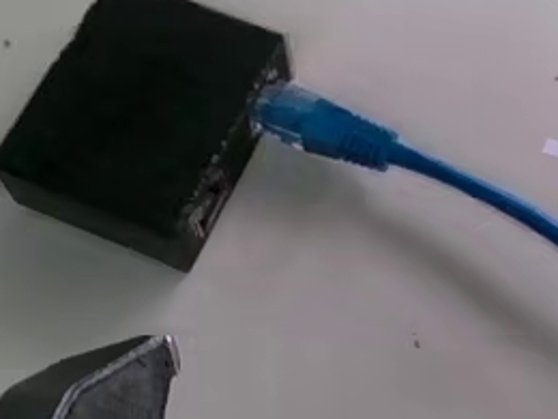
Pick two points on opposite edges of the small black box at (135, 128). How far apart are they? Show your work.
True size ≈ 5.8 cm
Endpoints: (87, 228), (196, 4)
Size in pixels = √((196 - 87)² + (228 - 4)²) = 249 px
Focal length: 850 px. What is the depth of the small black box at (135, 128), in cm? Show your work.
Depth = focal length · true size / size in pixels = 850 · 5.8 / 249 = 19.8 cm
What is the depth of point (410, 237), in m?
0.20
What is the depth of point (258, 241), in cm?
20.0
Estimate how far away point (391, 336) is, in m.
0.19
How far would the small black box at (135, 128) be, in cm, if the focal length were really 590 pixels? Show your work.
Depth = focal length · true size / size in pixels = 590 · 5.8 / 249 = 13.7 cm
